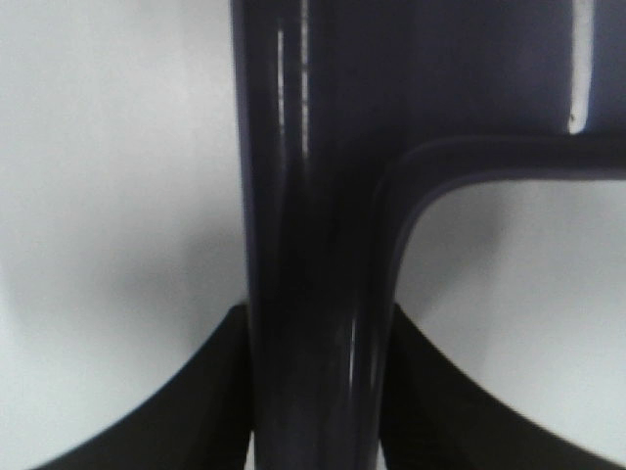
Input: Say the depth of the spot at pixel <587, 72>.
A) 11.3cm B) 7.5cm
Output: A) 11.3cm
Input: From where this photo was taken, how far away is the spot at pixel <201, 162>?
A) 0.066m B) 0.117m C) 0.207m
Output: B) 0.117m
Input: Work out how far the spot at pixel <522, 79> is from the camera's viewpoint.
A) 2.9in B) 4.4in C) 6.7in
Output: B) 4.4in
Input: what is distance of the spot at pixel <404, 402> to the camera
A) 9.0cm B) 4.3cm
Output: A) 9.0cm
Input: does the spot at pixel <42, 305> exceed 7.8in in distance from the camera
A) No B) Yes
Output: A) No
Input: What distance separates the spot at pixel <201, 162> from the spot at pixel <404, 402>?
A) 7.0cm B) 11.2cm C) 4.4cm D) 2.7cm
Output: A) 7.0cm
